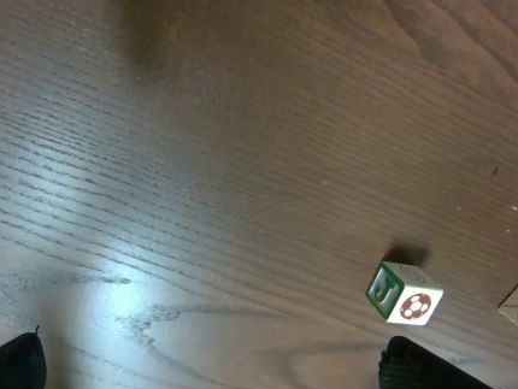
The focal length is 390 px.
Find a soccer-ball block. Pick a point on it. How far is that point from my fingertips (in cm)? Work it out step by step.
Where the fingertips would meet: pixel (209, 356), depth: about 9.5 cm
Soccer-ball block: pixel (405, 294), depth: about 24.2 cm
Forward = object depth - fingertip depth = 24.2 - 9.5 = 14.7 cm
Right of the fingertips: about 12.0 cm
Down from the fingertips: about 1.4 cm
Straight-line distance = sqrt(forward^2 + right^2 + down^2) = sqrt(14.7^2 + 12.0^2 + 1.4^2) = 19.0 cm
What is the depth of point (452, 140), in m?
0.23
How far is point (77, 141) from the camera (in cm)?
20.0
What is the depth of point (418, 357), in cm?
8.1
